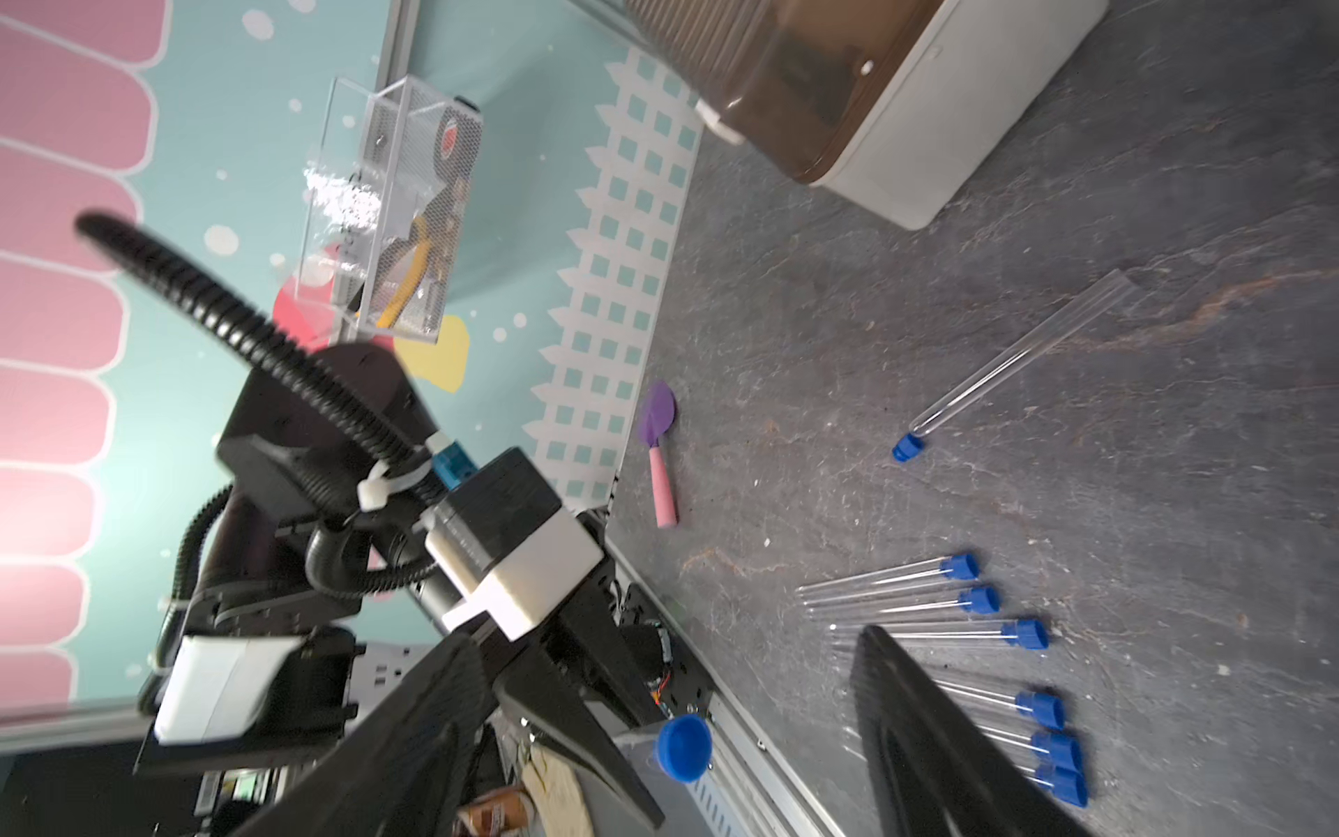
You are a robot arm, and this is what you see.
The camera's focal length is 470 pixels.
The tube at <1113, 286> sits 10.9 inches from the camera.
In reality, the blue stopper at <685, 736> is 0.7 inches wide.
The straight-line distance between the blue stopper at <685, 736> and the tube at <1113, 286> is 13.1 inches.
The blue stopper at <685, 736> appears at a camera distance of 5.6 inches.
